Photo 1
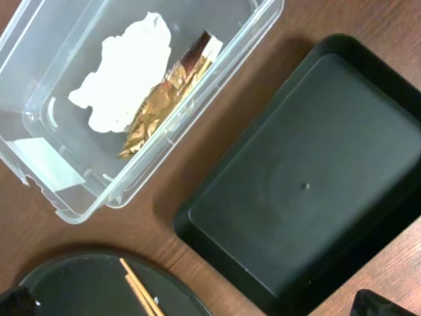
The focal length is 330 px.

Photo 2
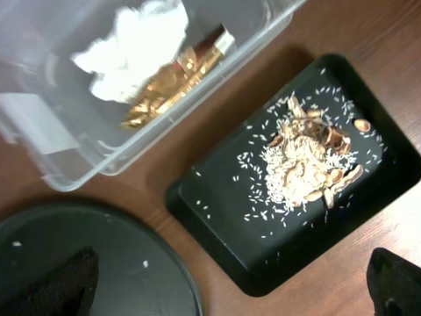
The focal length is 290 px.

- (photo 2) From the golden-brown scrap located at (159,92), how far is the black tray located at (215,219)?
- Roughly 182 mm.
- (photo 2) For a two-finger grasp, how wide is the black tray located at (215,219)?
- 190 mm wide.
